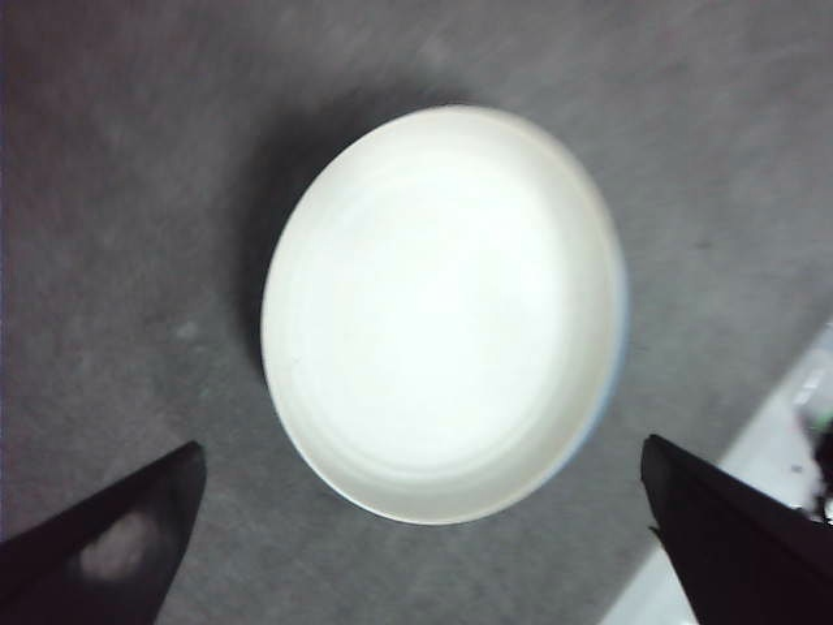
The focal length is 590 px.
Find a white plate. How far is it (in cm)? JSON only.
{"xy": [444, 328], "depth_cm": 32.2}
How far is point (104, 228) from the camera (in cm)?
26.5
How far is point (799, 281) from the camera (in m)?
0.43
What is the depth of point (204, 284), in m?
0.28
